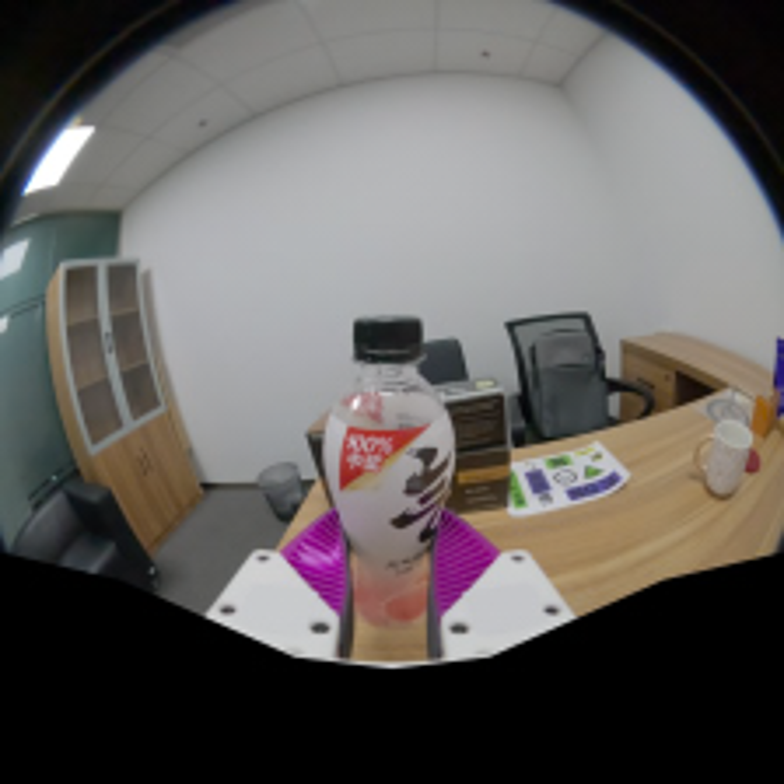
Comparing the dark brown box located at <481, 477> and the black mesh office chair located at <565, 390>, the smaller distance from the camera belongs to the dark brown box.
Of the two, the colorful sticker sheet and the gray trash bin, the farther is the gray trash bin.
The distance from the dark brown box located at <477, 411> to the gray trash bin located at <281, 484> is 145 cm.
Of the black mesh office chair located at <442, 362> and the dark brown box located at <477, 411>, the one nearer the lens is the dark brown box.
